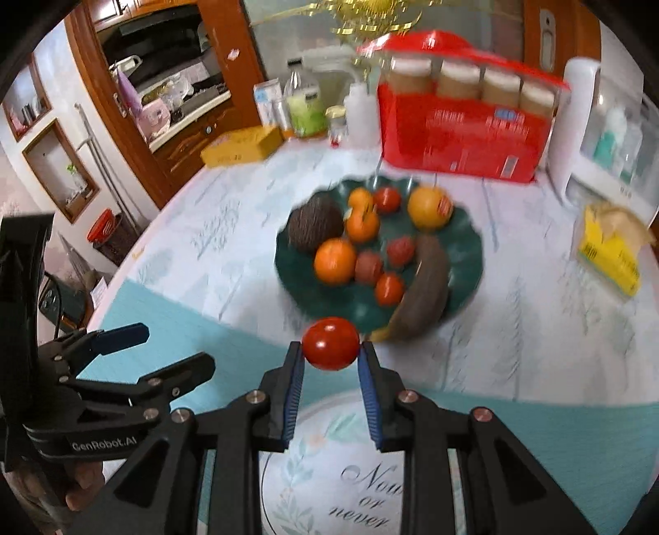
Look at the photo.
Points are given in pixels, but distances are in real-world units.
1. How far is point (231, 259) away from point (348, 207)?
around 17.8 centimeters
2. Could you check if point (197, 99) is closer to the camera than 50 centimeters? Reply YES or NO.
NO
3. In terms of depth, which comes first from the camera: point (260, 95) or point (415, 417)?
point (415, 417)
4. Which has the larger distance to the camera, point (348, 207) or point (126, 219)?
point (126, 219)
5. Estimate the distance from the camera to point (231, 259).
around 33.2 centimeters
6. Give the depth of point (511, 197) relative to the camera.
around 31.6 centimeters
